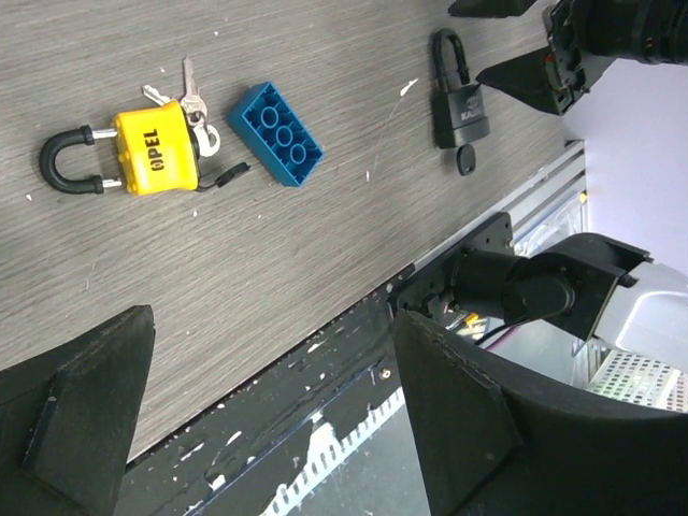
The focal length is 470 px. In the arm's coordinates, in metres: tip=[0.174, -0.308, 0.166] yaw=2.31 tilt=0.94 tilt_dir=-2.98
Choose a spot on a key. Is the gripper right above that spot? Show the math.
Key: pixel (199, 115)
Where the gripper would land: (115, 262)
Gap right in the image ≈ 0.048 m
Gap up in the image ≈ 0.086 m
Image right, in the arm's axes = (cos(yaw), sin(yaw)) = (cos(2.31), sin(2.31)) = (-0.674, 0.739)
Image up, in the arm's axes = (-sin(yaw), cos(yaw)) = (-0.739, -0.674)
Move = gap right × image right + gap up × image up = 0.048 × (-0.674, 0.739) + 0.086 × (-0.739, -0.674) = (-0.096, -0.022) m
Goal = tip + move = (0.174, -0.308) + (-0.096, -0.022) = (0.078, -0.330) m
Length of the move = √((-0.096)² + (-0.022)²) = 0.098 m
Lined up (within 0.02 m)? 0.098 ≥ 0.02, so no
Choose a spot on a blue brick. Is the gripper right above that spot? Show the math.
Blue brick: pixel (262, 120)
Where the gripper would land: (115, 262)
Gap right in the image ≈ 0.087 m
Gap up in the image ≈ 0.085 m
Image right, in the arm's axes = (cos(yaw), sin(yaw)) = (cos(2.31), sin(2.31)) = (-0.674, 0.739)
Image up, in the arm's axes = (-sin(yaw), cos(yaw)) = (-0.739, -0.674)
Move = gap right × image right + gap up × image up = 0.087 × (-0.674, 0.739) + 0.085 × (-0.739, -0.674) = (-0.121, 0.007) m
Goal = tip + move = (0.174, -0.308) + (-0.121, 0.007) = (0.053, -0.301) m
Length of the move = √((-0.121)² + 0.007²) = 0.121 m
Lined up (within 0.02 m)? 0.121 ≥ 0.02, so no
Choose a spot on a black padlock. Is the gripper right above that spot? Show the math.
Black padlock: pixel (459, 115)
Where the gripper would land: (115, 262)
Gap right in the image ≈ 0.300 m
Gap up in the image ≈ 0.111 m
Image right, in the arm's axes = (cos(yaw), sin(yaw)) = (cos(2.31), sin(2.31)) = (-0.674, 0.739)
Image up, in the arm's axes = (-sin(yaw), cos(yaw)) = (-0.739, -0.674)
Move = gap right × image right + gap up × image up = 0.300 × (-0.674, 0.739) + 0.111 × (-0.739, -0.674) = (-0.284, 0.147) m
Goal = tip + move = (0.174, -0.308) + (-0.284, 0.147) = (-0.110, -0.161) m
Length of the move = √((-0.284)² + 0.147²) = 0.320 m
Lined up (within 0.02 m)? 0.320 ≥ 0.02, so no
